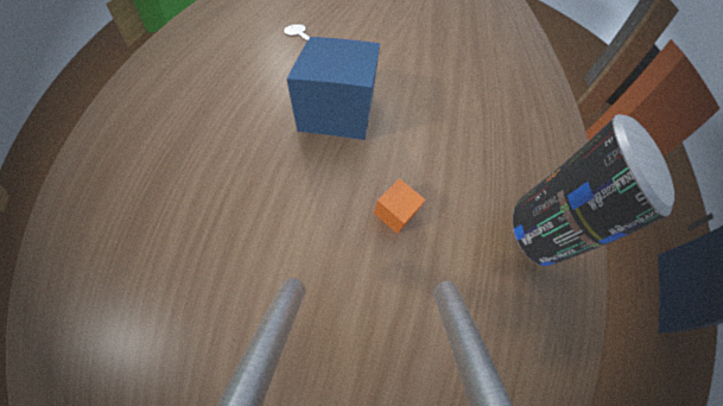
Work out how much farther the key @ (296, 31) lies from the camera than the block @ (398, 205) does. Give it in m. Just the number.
0.110
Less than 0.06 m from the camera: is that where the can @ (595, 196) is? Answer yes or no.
no
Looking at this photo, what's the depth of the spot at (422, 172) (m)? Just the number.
0.204
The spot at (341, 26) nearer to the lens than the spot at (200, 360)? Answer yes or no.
no
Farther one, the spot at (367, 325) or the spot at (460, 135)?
spot at (460, 135)
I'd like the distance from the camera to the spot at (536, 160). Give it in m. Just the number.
0.220
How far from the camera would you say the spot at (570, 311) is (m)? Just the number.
0.161
